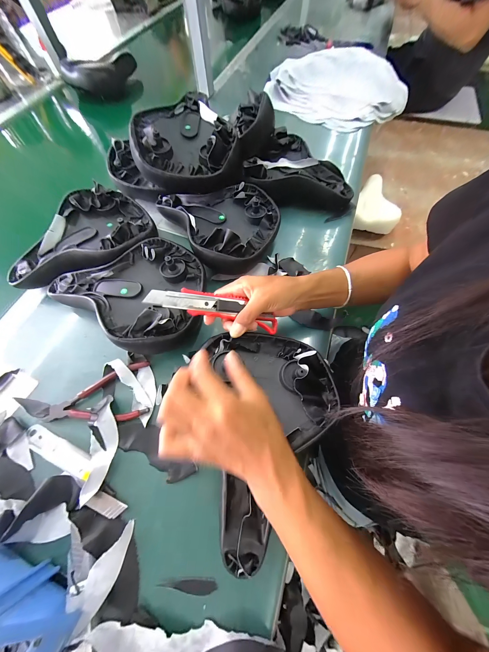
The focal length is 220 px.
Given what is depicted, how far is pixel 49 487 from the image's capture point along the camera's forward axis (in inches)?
10.29

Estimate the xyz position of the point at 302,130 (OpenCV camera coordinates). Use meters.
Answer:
(0.172, -0.585, 0.652)

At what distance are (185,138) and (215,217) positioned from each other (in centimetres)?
15.9

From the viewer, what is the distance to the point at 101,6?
1.080 metres

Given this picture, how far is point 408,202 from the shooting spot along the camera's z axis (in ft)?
2.739

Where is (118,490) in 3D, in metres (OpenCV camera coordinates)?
(-0.157, 0.204, 0.270)

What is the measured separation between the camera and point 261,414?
201 millimetres

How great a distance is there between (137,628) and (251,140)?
2.390 feet

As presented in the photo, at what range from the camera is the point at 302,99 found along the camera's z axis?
2.155 feet

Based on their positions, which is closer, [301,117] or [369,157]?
[301,117]

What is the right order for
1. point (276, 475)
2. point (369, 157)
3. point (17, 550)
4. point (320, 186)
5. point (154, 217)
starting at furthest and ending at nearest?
point (369, 157)
point (154, 217)
point (320, 186)
point (17, 550)
point (276, 475)

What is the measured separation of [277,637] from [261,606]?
0.040 metres

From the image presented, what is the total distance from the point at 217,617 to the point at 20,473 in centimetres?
28.5

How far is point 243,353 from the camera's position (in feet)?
0.994

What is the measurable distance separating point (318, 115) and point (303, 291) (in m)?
0.680

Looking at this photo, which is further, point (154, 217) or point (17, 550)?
point (154, 217)

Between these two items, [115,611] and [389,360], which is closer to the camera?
[389,360]

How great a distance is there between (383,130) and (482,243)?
114.6 cm

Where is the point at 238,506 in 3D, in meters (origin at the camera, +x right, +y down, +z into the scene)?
(-0.006, 0.192, 0.232)

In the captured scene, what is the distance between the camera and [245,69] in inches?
37.27

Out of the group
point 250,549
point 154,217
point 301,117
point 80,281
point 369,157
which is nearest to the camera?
point 250,549

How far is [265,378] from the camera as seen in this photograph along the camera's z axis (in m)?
0.291

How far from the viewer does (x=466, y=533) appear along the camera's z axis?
11.0cm
